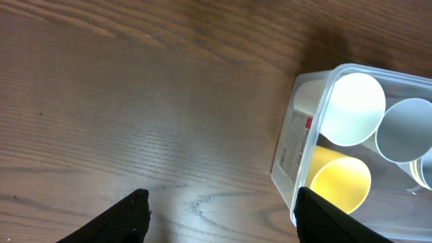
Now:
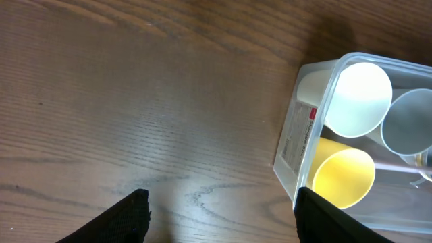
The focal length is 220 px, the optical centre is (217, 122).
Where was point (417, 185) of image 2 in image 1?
[414, 192]
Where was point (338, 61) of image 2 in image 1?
[332, 71]
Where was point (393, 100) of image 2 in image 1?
[387, 109]
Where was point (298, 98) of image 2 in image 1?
[294, 108]
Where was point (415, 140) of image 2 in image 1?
[409, 148]
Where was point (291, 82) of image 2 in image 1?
[287, 91]
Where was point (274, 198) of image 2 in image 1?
[272, 206]
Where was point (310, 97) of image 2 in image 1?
[305, 106]
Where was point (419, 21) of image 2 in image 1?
[410, 32]
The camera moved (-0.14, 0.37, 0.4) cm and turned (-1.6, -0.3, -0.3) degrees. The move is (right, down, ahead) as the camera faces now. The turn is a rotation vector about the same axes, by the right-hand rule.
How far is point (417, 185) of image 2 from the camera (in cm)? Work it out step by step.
Match in image 1: (414, 192)
Lens distortion: small
Without the rotation = (414, 192) rotated by (1.6, 0.3, 0.3) degrees = (414, 187)
Parallax in x = 414 − 417 = -3 px, too small to triangulate
Depth by eye ≈ 37.7 cm
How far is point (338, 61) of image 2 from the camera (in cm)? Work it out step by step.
Match in image 1: (332, 71)
Lens distortion: small
Without the rotation = (332, 71) rotated by (1.6, 0.3, 0.3) degrees = (335, 65)
Parallax in y = 65 − 61 = 4 px, too small to triangulate
Depth by eye ≈ 20.7 cm
